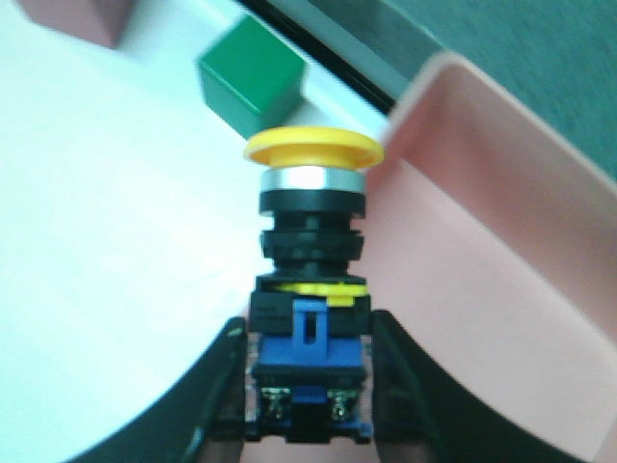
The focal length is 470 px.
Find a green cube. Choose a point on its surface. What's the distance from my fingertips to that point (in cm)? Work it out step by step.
Where the fingertips would meet: pixel (315, 349), depth ≈ 11.7 cm
Green cube: pixel (252, 74), depth ≈ 27.5 cm
Forward = object depth − fingertip depth = 27.5 − 11.7 = 15.8 cm
Right of the fingertips ≈ -3.6 cm
Down from the fingertips ≈ -11.7 cm
Straight-line distance = √(forward² + right² + down²) = √(15.8² + (-3.6)² + (-11.7)²) = 20.0 cm
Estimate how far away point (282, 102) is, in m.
0.29
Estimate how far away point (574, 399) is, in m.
0.31
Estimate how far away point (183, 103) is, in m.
0.32
